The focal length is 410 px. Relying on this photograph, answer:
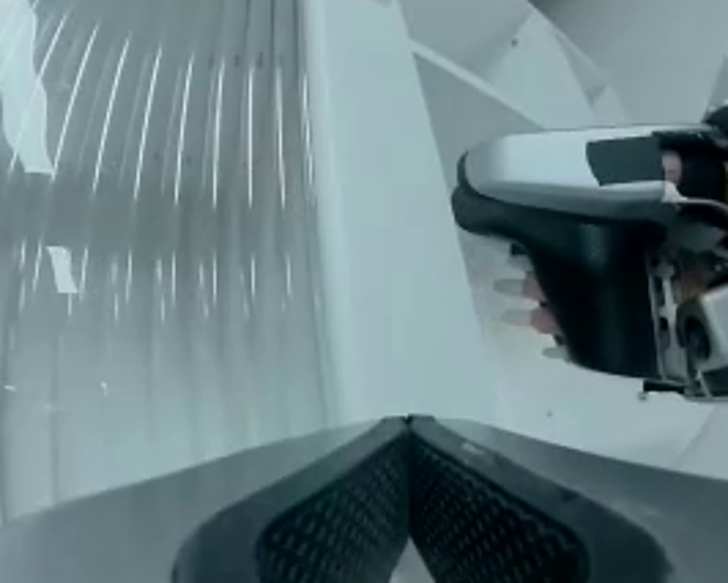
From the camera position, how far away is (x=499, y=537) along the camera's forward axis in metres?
0.08

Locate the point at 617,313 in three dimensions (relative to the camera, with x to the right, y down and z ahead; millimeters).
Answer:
(118, 13, 176)

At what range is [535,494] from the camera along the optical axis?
71 mm

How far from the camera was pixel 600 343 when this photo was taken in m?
0.18

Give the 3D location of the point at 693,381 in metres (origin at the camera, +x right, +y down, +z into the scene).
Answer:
(0.139, 0.043, 0.147)

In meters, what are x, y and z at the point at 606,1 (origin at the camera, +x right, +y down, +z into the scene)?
(0.721, -0.849, 0.920)

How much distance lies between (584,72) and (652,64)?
0.42m

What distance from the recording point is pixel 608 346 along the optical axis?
17.9cm

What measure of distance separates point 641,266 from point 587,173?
0.233 feet

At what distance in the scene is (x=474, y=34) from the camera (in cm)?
55.6

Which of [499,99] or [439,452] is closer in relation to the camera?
[439,452]

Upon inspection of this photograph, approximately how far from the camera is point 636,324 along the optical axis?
17.3 centimetres

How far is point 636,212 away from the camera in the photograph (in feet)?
0.45

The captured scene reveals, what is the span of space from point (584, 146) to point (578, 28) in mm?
1272

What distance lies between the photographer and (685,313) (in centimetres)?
14.2

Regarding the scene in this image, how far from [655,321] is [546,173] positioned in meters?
0.10

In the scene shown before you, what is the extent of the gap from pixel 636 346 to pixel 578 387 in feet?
1.18

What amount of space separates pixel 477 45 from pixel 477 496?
68.0cm

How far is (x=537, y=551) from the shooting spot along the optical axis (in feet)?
0.22
